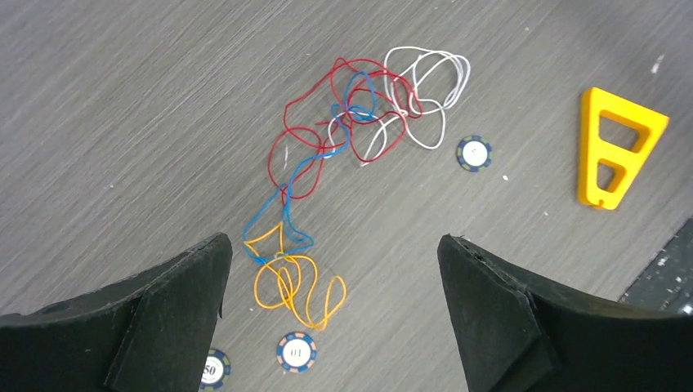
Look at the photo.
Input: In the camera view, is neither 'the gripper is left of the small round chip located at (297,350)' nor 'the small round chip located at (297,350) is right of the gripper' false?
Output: no
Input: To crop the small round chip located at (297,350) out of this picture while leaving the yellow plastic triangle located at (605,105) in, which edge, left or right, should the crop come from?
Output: left
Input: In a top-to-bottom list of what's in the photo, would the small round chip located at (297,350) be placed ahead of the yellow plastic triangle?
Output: no
